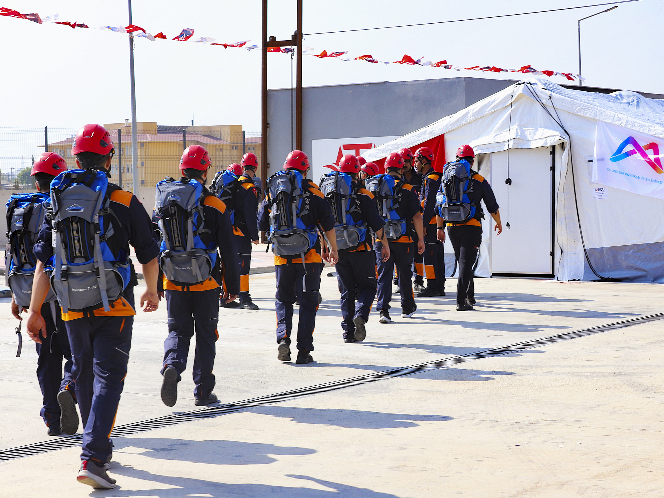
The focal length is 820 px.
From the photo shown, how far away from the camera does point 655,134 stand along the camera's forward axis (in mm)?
13203

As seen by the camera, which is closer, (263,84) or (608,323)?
(608,323)

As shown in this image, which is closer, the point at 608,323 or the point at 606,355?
the point at 606,355

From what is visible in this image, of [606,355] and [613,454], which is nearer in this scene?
[613,454]

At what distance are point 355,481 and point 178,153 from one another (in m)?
23.0

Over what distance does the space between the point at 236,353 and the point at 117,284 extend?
3685mm

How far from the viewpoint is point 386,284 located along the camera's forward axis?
9626 mm

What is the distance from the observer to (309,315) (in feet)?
23.8

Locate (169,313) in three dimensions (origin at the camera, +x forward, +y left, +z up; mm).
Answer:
(5760, 1136, -451)

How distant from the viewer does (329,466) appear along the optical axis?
4.27 m

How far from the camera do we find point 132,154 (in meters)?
26.0

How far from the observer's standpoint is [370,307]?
8.56 meters

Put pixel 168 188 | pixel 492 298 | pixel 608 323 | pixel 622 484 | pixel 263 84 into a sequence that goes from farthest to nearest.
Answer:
pixel 263 84, pixel 492 298, pixel 608 323, pixel 168 188, pixel 622 484

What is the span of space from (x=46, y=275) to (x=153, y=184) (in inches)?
887

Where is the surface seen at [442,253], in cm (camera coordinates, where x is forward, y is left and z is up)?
(1230, -166, -6)

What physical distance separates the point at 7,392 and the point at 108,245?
8.56 feet

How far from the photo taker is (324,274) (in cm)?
1639

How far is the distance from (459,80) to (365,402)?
15956mm

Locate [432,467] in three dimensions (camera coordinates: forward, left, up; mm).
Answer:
(4217, -517, -1122)

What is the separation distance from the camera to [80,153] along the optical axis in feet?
13.9

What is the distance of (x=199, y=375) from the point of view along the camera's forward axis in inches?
225

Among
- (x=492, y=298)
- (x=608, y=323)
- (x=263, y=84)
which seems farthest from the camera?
(x=263, y=84)

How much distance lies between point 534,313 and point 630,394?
4.57 meters
